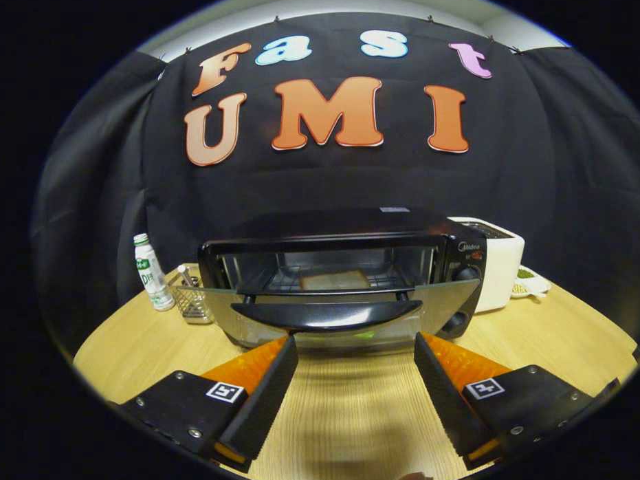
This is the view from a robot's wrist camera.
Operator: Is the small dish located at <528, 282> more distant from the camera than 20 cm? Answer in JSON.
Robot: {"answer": true}
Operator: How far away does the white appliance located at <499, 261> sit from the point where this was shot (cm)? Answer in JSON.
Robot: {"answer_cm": 26.5}
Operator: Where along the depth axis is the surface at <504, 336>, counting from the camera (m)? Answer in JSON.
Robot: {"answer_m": 0.224}
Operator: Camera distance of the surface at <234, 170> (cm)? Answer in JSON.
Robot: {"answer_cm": 69.2}
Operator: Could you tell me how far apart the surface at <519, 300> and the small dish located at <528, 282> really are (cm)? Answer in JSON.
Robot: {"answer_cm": 7.3}
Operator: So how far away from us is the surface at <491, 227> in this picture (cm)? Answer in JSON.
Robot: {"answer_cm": 35.2}
